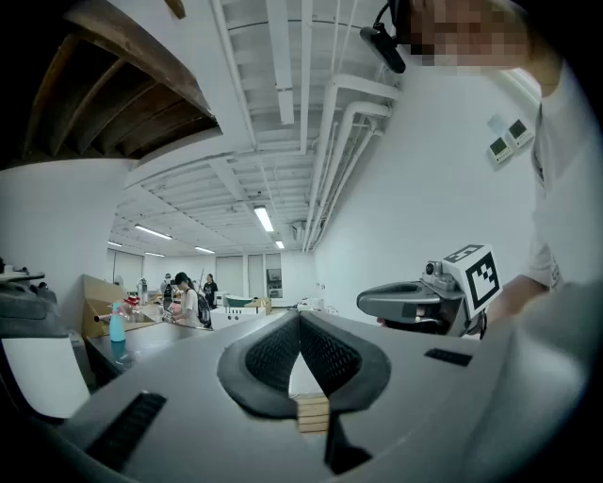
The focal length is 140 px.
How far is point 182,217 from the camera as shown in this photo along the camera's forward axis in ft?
9.22

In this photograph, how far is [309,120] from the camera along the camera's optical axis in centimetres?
109.3

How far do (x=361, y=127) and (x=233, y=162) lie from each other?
1.57 metres

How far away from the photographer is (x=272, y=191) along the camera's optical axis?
2378 mm

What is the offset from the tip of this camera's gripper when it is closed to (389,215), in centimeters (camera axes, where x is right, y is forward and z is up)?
(77.4, 98.6, 28.2)

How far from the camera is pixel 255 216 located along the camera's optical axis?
2856 mm

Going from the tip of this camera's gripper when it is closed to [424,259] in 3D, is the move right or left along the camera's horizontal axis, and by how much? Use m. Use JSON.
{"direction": "right", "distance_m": 0.801}

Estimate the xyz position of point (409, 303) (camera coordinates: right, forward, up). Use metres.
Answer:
(0.125, 0.130, -0.069)

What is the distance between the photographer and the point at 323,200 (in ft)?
6.92

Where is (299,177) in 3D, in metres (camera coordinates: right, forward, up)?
(0.006, 2.075, 0.987)

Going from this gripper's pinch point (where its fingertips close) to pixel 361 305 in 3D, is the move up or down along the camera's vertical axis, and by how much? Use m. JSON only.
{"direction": "down", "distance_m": 0.024}

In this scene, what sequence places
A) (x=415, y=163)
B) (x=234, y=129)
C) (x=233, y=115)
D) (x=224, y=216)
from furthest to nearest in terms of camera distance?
1. (x=224, y=216)
2. (x=234, y=129)
3. (x=233, y=115)
4. (x=415, y=163)

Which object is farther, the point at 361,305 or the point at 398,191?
the point at 398,191

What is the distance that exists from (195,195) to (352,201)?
2.66m

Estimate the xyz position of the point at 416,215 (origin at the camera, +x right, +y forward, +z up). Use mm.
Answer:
(790, 785, 177)

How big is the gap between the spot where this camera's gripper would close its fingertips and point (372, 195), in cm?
154.4

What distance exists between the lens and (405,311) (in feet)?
0.43

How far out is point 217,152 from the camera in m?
1.18

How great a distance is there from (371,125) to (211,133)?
142.0 cm

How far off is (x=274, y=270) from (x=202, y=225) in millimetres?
2633

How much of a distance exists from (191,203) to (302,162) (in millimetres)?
2316

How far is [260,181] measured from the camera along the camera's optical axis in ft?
6.87

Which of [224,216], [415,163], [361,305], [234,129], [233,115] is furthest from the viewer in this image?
[224,216]

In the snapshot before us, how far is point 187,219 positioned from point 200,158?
2.41 m

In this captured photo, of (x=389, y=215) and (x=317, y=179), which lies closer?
(x=389, y=215)

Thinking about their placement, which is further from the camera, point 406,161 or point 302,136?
point 302,136

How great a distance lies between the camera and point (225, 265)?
4782 mm
